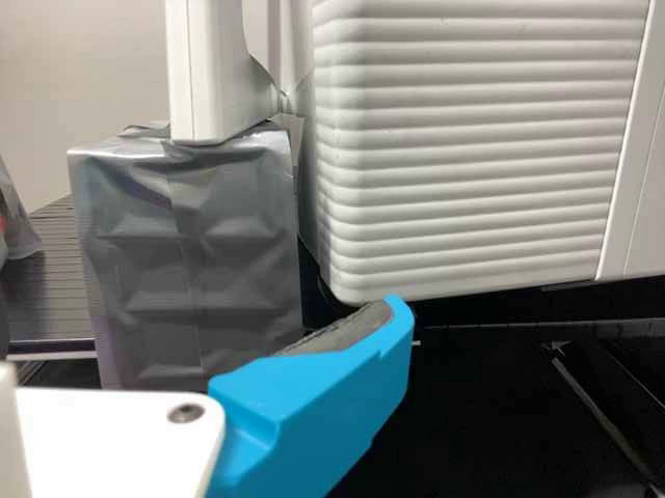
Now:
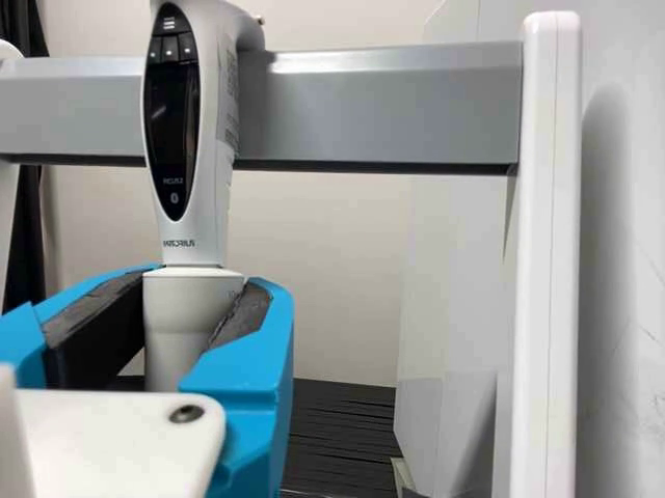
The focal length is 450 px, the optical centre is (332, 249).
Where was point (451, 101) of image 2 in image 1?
out of view
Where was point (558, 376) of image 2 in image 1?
out of view
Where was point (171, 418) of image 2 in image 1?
on the gripper
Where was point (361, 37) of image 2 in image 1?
out of view
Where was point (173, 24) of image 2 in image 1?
out of view
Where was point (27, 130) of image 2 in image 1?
out of view
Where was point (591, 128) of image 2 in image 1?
out of view
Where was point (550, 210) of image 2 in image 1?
out of view
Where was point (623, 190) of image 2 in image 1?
out of view
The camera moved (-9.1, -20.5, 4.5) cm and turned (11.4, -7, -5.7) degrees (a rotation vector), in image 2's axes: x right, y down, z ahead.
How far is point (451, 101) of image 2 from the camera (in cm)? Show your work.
In image 1: out of view, so can't triangulate
Depth by eye ≈ 17.6 cm
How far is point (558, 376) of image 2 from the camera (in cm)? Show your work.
In image 1: out of view, so can't triangulate
Depth by eye ≈ 15.1 cm
